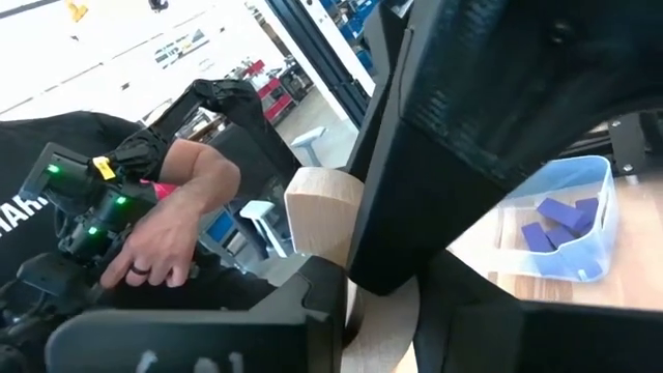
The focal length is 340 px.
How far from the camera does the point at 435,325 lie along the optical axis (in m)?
0.071

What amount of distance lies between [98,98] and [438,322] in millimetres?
4464

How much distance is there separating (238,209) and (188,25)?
326.0 centimetres

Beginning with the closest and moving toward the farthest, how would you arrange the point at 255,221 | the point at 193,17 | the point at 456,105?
the point at 456,105, the point at 255,221, the point at 193,17

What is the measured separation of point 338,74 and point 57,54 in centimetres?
420.9

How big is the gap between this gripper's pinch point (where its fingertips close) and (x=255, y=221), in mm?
1697

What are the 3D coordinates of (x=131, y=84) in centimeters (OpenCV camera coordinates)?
(-228.9, -116.6, 373.6)

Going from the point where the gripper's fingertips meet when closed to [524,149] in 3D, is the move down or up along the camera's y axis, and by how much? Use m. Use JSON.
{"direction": "up", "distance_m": 0.026}

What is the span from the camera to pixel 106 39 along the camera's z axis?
361.6 cm

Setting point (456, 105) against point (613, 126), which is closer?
point (456, 105)

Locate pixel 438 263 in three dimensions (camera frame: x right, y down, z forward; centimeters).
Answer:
(2.5, 1.8, 8.1)

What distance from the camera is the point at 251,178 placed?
6.247 feet

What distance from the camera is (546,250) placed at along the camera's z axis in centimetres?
43.3

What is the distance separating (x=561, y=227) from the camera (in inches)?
17.64

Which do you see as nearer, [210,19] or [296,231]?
[296,231]

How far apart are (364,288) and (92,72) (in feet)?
14.835

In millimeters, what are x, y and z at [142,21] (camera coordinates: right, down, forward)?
(-2193, -1895, 3783)

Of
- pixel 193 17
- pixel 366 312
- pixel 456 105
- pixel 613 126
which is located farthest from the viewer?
pixel 193 17

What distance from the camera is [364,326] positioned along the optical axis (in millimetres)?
89

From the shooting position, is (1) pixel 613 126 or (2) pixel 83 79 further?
(2) pixel 83 79

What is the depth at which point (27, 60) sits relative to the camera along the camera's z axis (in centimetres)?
329.2

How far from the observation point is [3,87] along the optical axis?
10.496 feet

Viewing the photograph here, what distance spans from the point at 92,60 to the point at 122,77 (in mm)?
302

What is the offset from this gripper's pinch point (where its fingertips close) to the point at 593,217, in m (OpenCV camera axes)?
(0.317, 0.017, 0.320)

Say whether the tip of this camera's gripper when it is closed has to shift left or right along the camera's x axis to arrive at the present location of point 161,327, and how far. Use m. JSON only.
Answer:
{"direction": "left", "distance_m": 0.029}

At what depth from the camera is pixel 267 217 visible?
1.677 metres

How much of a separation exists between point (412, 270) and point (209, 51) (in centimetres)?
468.1
